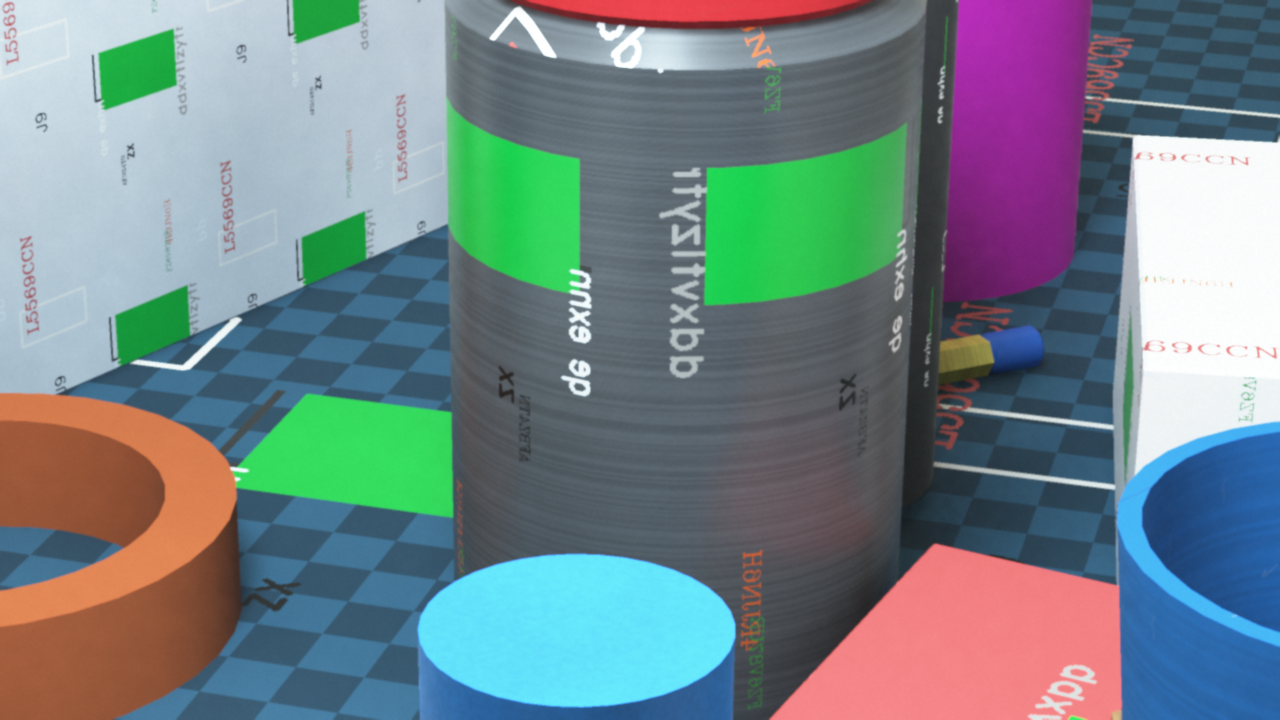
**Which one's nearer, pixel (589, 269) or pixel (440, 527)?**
pixel (589, 269)

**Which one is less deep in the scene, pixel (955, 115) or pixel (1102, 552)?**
pixel (1102, 552)

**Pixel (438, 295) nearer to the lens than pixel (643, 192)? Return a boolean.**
false

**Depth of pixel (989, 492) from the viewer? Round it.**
64 centimeters

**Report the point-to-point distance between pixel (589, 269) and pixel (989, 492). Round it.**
17 centimeters

